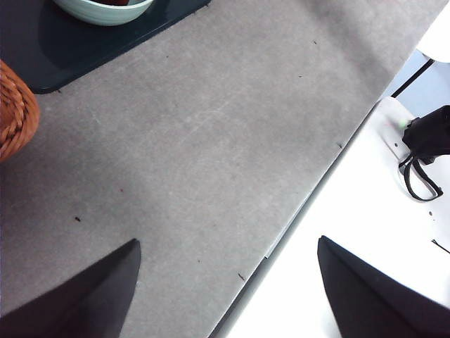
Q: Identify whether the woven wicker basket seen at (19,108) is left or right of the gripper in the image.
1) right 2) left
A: 2
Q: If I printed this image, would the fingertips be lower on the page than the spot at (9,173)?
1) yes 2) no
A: 1
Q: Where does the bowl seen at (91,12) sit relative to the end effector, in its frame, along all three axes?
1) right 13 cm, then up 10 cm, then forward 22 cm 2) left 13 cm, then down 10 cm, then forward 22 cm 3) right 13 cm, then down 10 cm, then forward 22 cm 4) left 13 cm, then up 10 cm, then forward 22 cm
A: 4
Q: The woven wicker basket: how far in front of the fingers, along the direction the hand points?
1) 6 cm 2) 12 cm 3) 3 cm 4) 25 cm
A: 2
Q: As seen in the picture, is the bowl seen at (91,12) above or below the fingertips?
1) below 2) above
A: 2
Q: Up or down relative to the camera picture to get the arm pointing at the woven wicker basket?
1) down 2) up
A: 2
